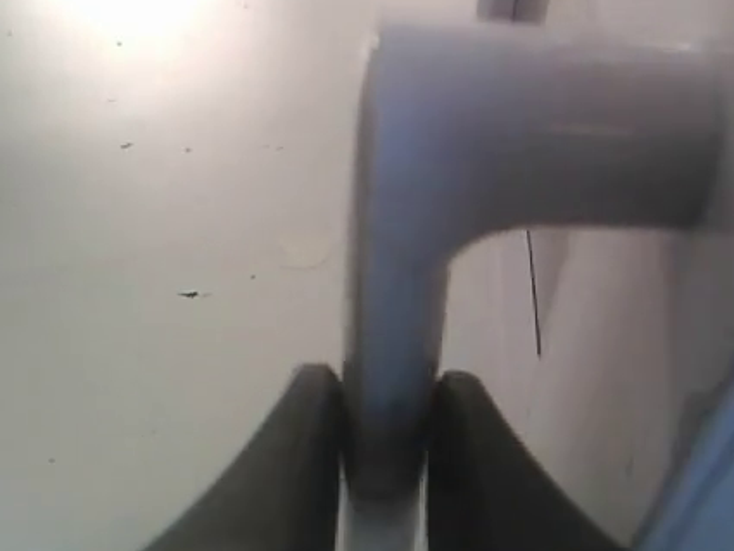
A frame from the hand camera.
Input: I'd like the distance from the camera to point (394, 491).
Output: 0.123 m
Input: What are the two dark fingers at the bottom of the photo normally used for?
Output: They are normally used for grasping and holding objects.
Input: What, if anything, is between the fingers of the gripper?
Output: A grey, bent bar resembling a handle.
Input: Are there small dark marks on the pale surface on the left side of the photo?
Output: Yes, there are.
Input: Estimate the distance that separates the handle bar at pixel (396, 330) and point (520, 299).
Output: 0.273 m
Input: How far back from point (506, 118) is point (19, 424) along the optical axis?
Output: 0.235 m
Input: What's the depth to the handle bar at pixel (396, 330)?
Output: 0.106 m
